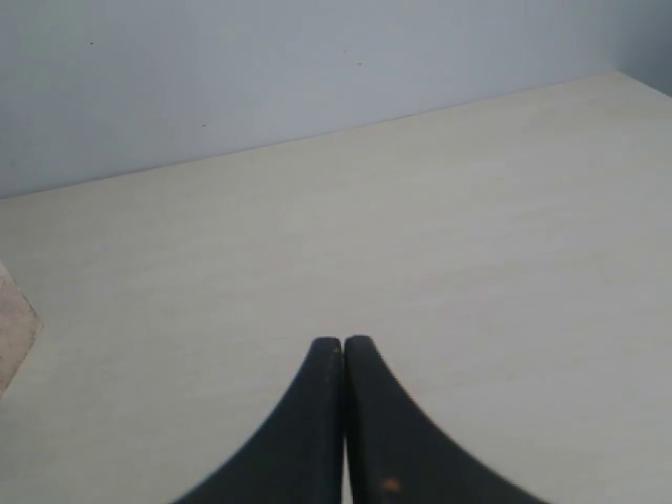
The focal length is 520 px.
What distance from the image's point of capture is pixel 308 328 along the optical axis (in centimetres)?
38.2

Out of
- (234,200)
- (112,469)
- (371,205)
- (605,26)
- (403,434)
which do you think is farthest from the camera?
(605,26)

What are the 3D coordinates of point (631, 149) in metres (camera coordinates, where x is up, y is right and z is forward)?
(0.081, 0.292, 0.514)

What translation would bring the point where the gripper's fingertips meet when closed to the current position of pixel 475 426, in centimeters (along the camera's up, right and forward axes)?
(-7.7, 7.8, 17.5)

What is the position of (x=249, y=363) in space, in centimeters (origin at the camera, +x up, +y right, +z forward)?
(-9.3, -6.0, 36.3)

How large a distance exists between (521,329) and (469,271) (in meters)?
0.068

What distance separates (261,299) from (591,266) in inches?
9.95

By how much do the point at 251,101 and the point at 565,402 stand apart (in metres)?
0.485

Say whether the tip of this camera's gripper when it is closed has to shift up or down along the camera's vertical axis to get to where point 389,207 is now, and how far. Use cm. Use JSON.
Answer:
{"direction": "up", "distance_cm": 5.7}

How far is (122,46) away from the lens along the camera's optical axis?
58.2cm

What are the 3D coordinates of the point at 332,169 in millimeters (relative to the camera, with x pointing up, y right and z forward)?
(70, -3, 584)

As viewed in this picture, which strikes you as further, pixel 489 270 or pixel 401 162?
pixel 401 162

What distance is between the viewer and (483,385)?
31.7 cm

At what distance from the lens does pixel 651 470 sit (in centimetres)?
25.9

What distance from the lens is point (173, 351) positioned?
1.262 ft

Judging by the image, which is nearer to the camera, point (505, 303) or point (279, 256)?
point (505, 303)

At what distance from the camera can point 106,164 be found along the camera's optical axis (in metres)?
0.669

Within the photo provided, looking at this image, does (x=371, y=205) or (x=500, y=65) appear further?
(x=500, y=65)

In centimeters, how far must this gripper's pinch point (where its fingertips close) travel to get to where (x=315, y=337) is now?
25.6

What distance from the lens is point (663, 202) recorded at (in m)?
0.436

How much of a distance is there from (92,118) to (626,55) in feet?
2.170

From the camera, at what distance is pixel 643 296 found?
35.4cm

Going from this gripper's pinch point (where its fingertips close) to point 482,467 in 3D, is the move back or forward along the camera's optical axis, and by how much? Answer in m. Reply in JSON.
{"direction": "back", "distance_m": 0.052}

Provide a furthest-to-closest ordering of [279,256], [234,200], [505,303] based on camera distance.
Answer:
[234,200]
[279,256]
[505,303]

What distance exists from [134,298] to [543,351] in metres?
0.324

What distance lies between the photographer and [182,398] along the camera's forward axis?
1.139 feet

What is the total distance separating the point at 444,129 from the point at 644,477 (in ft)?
1.437
